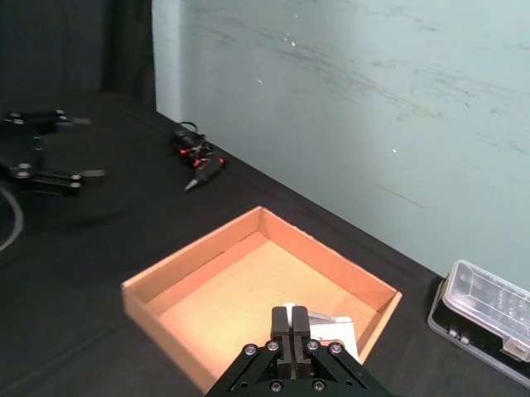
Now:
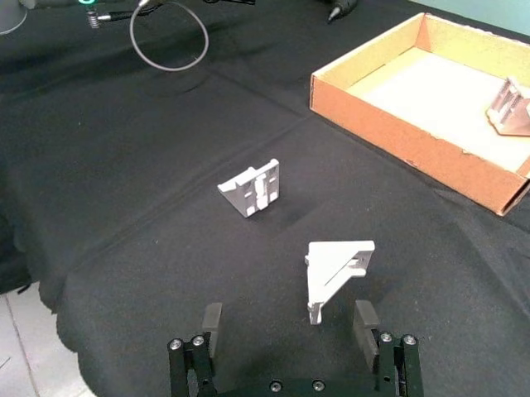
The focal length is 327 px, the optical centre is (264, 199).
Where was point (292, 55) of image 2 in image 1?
[134, 230]
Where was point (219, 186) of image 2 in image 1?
out of view
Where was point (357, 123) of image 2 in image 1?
[164, 343]
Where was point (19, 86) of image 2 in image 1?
out of view
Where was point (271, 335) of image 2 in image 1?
out of view
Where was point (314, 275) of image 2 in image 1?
out of view
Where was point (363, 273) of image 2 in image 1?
out of view
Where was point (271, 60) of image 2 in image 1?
[107, 237]
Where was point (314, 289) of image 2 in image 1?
out of view
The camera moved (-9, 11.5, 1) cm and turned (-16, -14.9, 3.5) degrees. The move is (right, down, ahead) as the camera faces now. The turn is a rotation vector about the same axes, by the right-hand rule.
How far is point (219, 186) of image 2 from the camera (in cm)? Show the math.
Same point in image 1: out of view, so can't triangulate
Depth ≈ 26.9 cm
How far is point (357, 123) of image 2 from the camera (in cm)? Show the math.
Same point in image 1: (164, 343)
Lens distortion: small
Without the rotation = (164, 343) rotated by (16, 14.9, -3.5) degrees = (262, 243)
Shift in y = 243 − 123 = 120 px
Pixels from centre = 243 − 199 = 44 px
Depth = (focal length × move down − pixels from centre × move ahead) ÷ shift = (327 × 11.5 − 44 × 1) ÷ 120 = (3760.5 − 44) ÷ 120 = 3716.5 ÷ 120 = 31.0 cm
